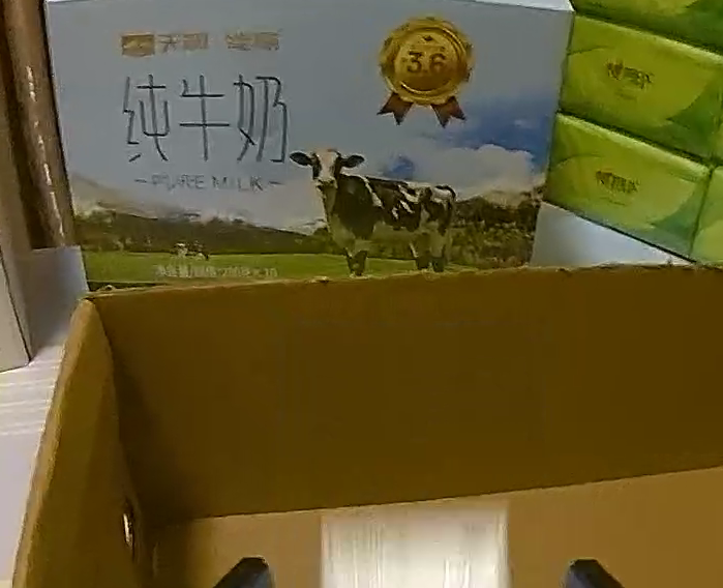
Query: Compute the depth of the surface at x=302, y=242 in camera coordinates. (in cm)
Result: Around 43.4 cm.
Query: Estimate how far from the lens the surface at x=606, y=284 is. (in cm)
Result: Its depth is about 28.5 cm.
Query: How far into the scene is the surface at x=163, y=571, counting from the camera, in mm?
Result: About 311 mm from the camera.
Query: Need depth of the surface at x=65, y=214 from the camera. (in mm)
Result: About 1327 mm from the camera.
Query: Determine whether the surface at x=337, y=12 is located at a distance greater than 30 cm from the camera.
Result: Yes.
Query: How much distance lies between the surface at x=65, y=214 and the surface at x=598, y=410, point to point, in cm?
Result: Best guess: 120.6 cm.
